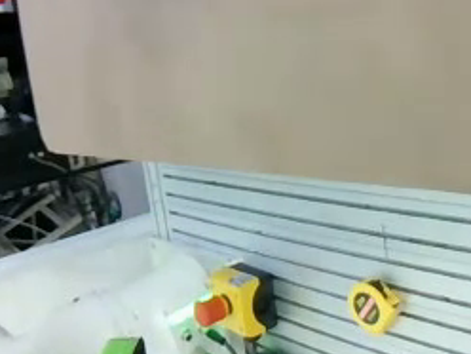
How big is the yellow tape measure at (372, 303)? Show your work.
Real span ≈ 6.0 cm
Opposite edges: (354, 285), (392, 323)
Span in pixels = √((392 − 354)² + (323 − 285)²) = 54 px
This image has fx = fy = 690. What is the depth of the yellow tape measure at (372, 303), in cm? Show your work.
Distance from the camera = focal length × real span / span in pixels = 690 × 6.0 / 54 = 76.7 cm
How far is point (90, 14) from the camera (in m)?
0.842
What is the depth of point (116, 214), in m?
3.246
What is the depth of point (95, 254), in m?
2.130
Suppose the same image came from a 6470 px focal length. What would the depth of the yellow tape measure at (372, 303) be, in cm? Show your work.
Distance from the camera = focal length × real span / span in pixels = 6470 × 6.0 / 54 = 718.9 cm
